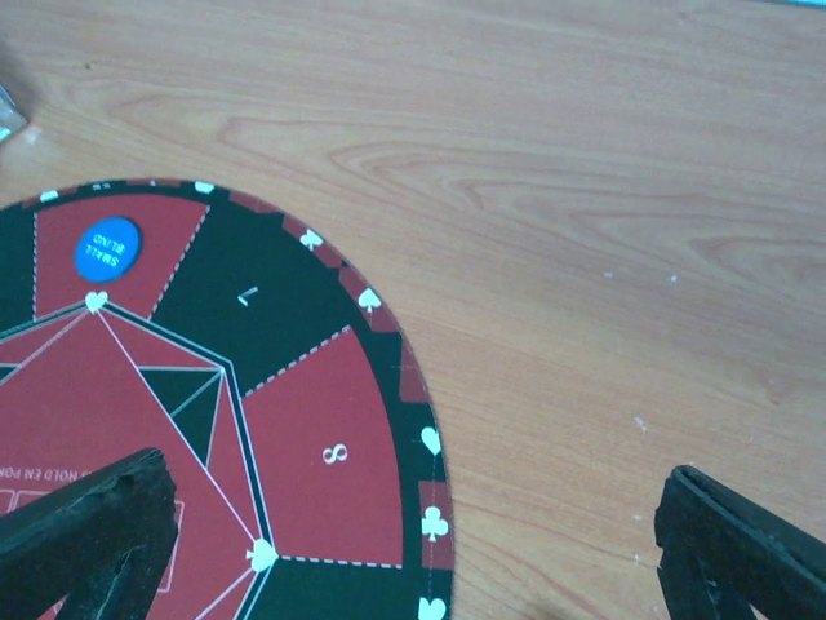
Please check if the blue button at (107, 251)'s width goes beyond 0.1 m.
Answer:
No
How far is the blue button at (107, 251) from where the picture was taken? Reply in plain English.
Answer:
It's roughly 0.346 m from the lens.
